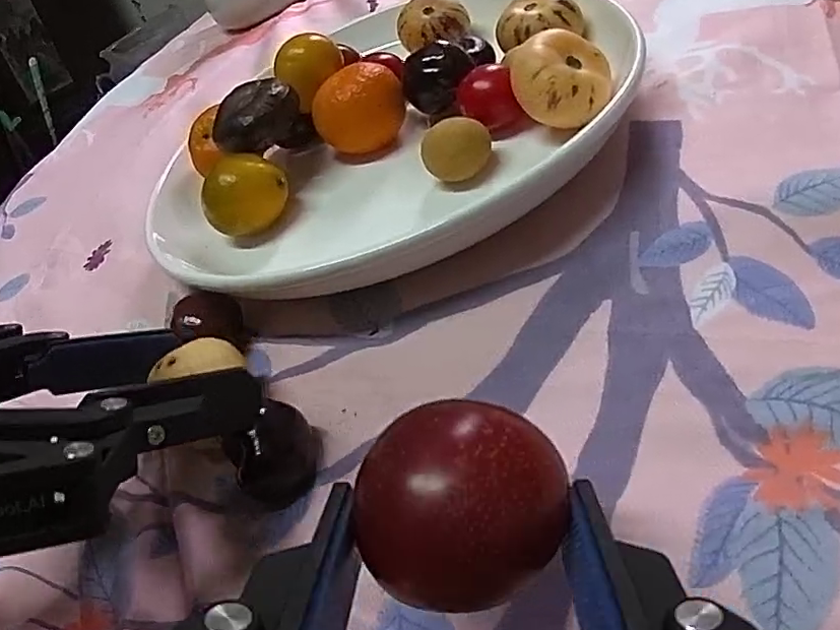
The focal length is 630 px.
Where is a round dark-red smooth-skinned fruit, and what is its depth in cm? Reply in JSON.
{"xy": [460, 492], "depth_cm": 10.0}
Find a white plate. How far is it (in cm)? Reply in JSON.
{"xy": [375, 221], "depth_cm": 25.6}
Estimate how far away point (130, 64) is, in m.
1.056
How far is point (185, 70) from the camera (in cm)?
57.1
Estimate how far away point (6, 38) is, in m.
1.338
